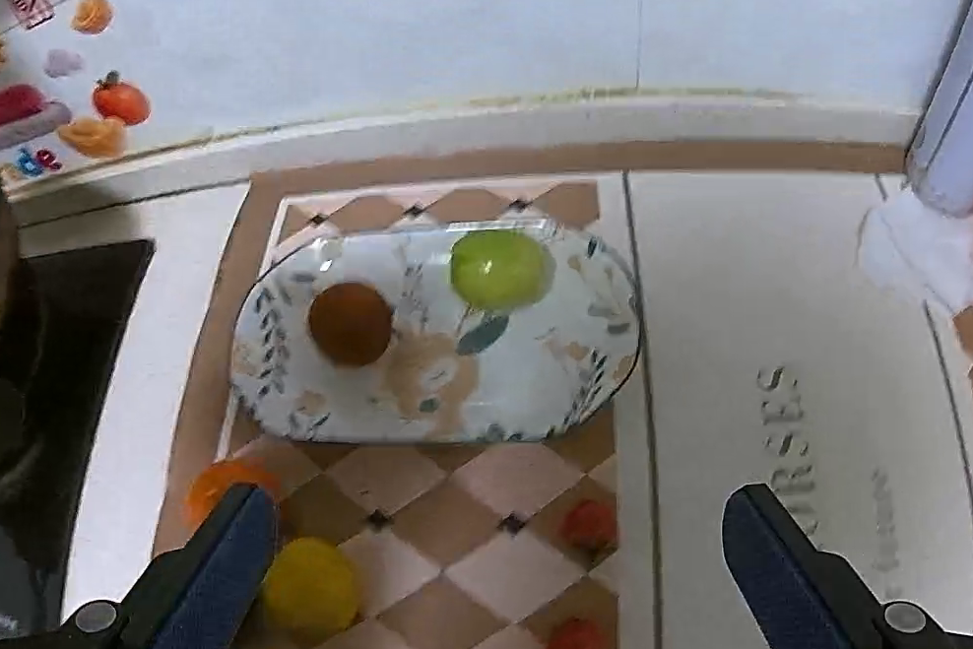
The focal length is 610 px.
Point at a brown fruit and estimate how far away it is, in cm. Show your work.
Position in the image: (351, 317)
Opposite edges: (350, 283), (350, 366)
Size in pixels = 366 - 283 = 83 px
Physical size ~ 5.3 cm
Depth = focal length * physical size / size in pixels = 610 * 5.3 / 83 = 39.0 cm
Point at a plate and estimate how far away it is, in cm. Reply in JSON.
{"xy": [460, 375], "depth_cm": 39.1}
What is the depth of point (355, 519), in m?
0.359
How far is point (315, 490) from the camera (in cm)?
37.1
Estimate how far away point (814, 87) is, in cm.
42.8
